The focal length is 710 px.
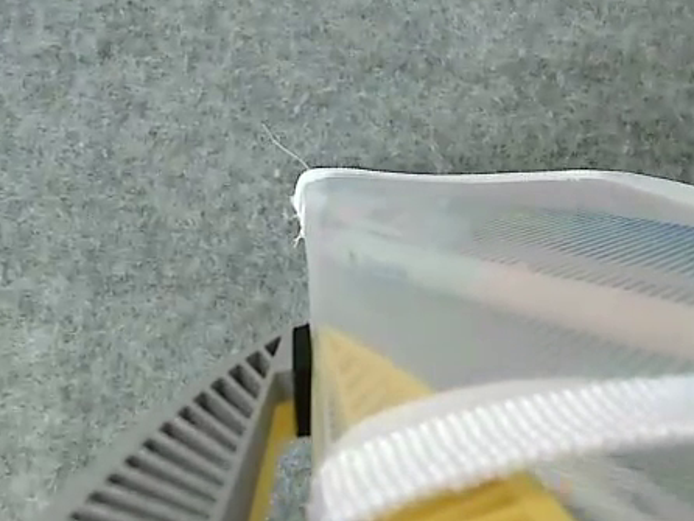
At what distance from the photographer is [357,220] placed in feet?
0.88

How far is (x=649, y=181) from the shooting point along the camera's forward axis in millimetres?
287

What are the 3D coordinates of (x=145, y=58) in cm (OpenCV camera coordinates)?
(-7.8, -7.9, 27.3)

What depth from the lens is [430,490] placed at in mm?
86

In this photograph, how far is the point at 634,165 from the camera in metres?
0.29

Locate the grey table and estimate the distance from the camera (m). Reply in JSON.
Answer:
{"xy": [98, 104], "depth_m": 0.271}

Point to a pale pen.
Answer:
[595, 308]

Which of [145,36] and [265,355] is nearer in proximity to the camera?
[265,355]

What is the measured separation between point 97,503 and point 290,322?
190 millimetres

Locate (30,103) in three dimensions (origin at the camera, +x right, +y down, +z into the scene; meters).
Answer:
(-0.121, -0.060, 0.269)

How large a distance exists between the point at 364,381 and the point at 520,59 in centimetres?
21.2

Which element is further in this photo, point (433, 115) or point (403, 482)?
point (433, 115)

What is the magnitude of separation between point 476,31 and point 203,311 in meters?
0.16

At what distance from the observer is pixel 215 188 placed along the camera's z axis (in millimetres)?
275

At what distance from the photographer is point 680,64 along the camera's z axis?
29.4cm

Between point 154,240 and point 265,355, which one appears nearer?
point 265,355

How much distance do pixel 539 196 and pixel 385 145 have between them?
6.4 cm

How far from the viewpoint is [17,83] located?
0.27 m

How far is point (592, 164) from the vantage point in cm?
28.9
